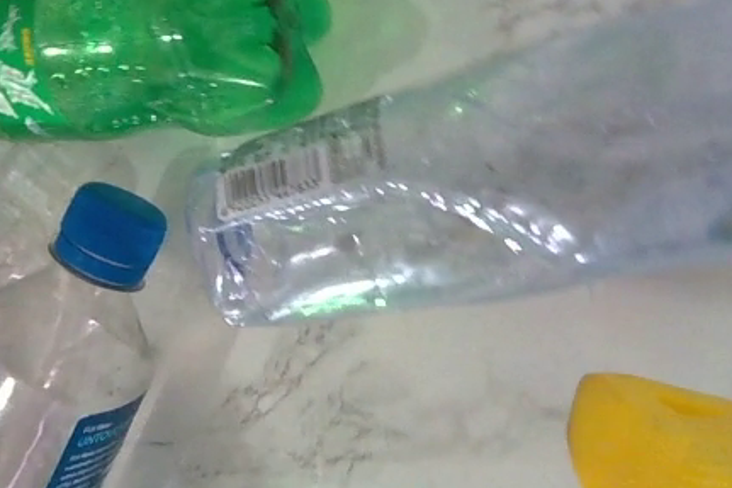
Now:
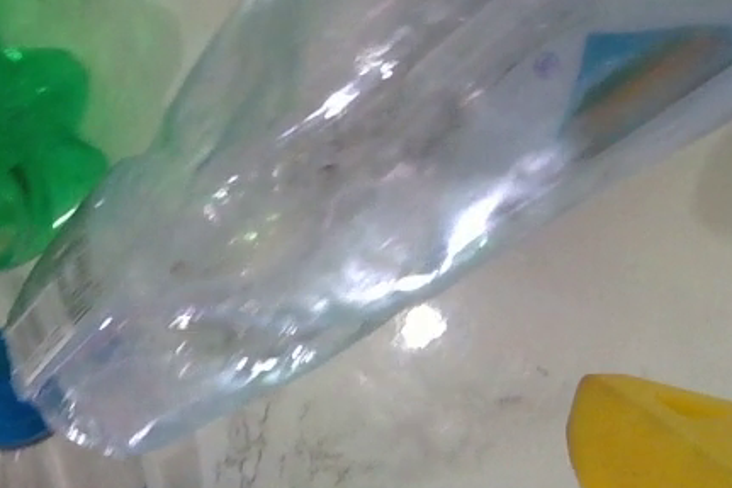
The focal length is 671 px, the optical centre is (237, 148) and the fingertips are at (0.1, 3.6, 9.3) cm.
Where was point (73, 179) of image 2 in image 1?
[300, 87]
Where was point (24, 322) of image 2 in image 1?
[258, 168]
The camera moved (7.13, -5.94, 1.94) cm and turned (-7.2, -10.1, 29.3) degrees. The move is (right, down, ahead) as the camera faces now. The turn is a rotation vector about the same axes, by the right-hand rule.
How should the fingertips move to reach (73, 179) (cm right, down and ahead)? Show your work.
Match in image 1: (300, 87)
Lens distortion: small
Without the rotation = (300, 87) rotated by (7.2, 10.1, -29.3) degrees = (358, -54)
Disparity in x = 358 - 73 = 285 px
Pixels from centre = 358 - 237 = 121 px
Depth = (focal length × move right - pixels from centre × move ahead) / disparity = (671 × 7.13 - 121 × 1.94) / 285 = (4784.23 - 234.74) / 285 = 4549.49 / 285 = 16.0 cm
Right of the camera = (x - centre x) × depth / focal length = (73 - 237) × 16.0 / 671 = -3.9 cm
Down from the camera = (y - centre y) × depth / focal length = (179 - 148) × 16.0 / 671 = 0.7 cm
Offset = (right, down, depth) - fingertips = (-3.9, 0.7, 16.0) - (0.1, 3.6, 9.3) = (-4.0, -2.9, 6.7) cm
Between the fingers? no
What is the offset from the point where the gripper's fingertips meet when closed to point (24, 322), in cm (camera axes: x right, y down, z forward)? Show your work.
Match in image 1: (258, 168)
Lens distortion: small
Without the rotation = (258, 168) rotated by (7.2, 10.1, -29.3) degrees = (360, 43)
Disparity in x = 360 - 24 = 336 px
Pixels from centre = 360 - 237 = 123 px
Depth = (focal length × move right - pixels from centre × move ahead) / disparity = (671 × 7.13 - 123 × 1.94) / 336 = (4784.23 - 238.62) / 336 = 4545.61 / 336 = 13.5 cm
Right of the camera = (x - centre x) × depth / focal length = (24 - 237) × 13.5 / 671 = -4.3 cm
Down from the camera = (y - centre y) × depth / focal length = (322 - 148) × 13.5 / 671 = 3.5 cm
Offset = (right, down, depth) - fingertips = (-4.3, 3.5, 13.5) - (0.1, 3.6, 9.3) = (-4.4, -0.1, 4.2) cm
Between the fingers? no
